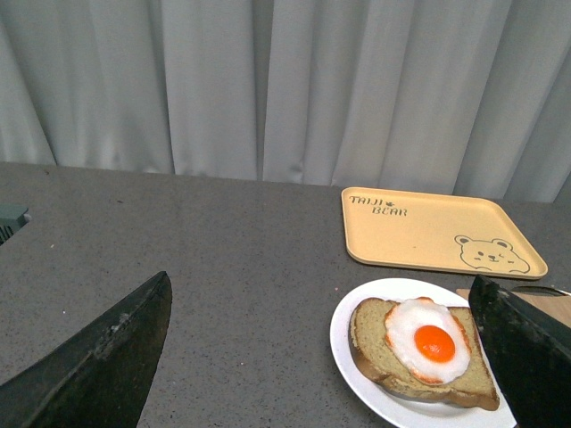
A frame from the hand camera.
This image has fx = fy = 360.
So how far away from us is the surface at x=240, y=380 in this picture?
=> 37.0cm
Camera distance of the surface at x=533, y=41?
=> 58.8cm
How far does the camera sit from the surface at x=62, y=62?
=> 64.8cm
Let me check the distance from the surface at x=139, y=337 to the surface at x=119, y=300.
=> 42.1cm
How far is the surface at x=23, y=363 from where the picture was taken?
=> 37.3cm
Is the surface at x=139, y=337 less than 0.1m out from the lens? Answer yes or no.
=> yes
